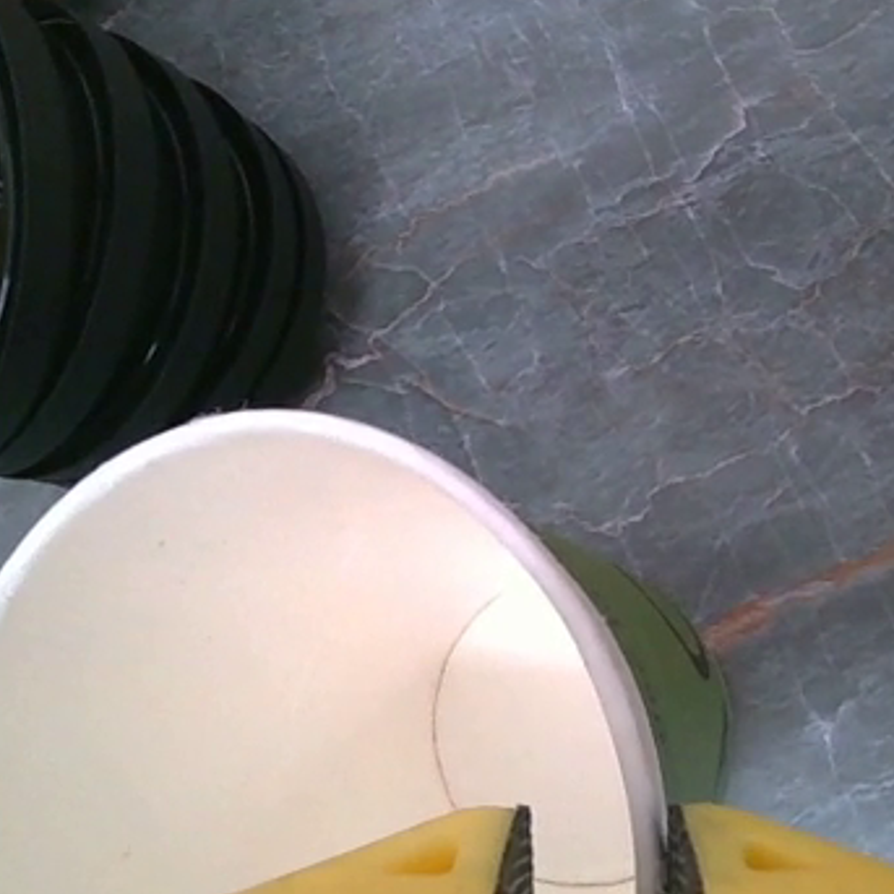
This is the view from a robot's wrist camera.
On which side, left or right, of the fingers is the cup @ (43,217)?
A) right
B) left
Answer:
B
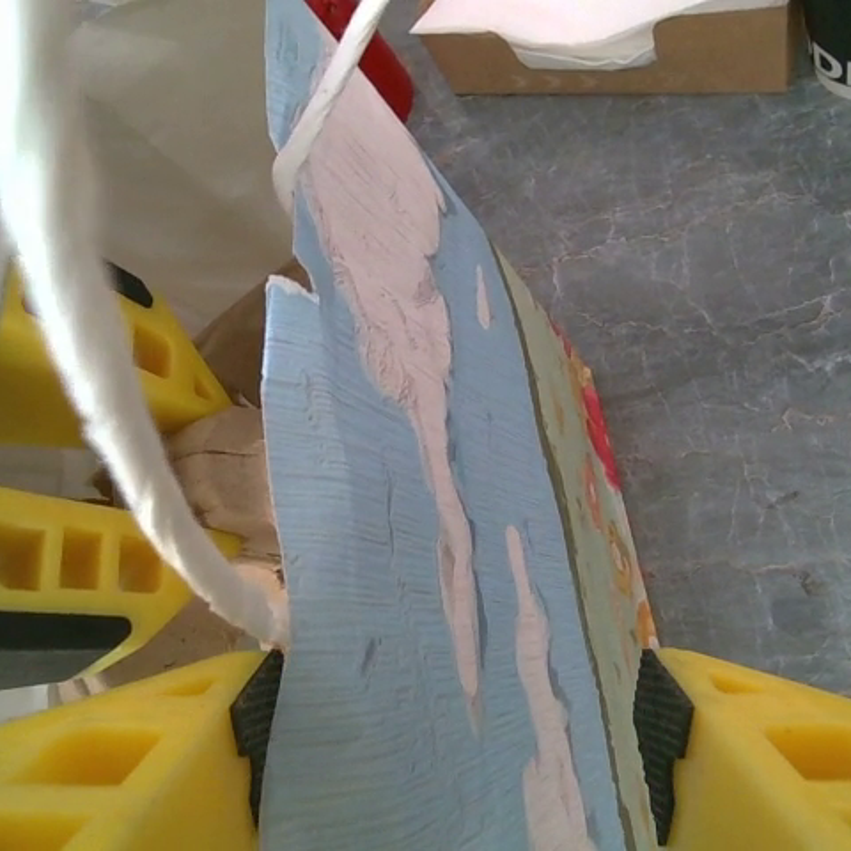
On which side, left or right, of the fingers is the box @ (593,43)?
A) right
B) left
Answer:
A
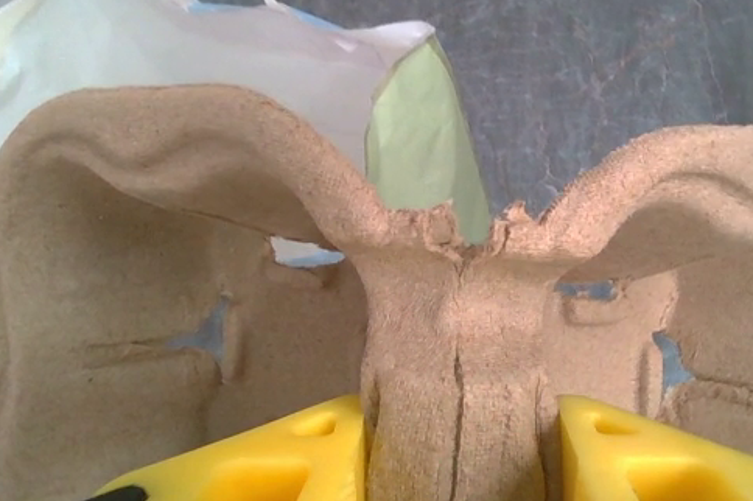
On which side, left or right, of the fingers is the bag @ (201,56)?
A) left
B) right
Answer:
A
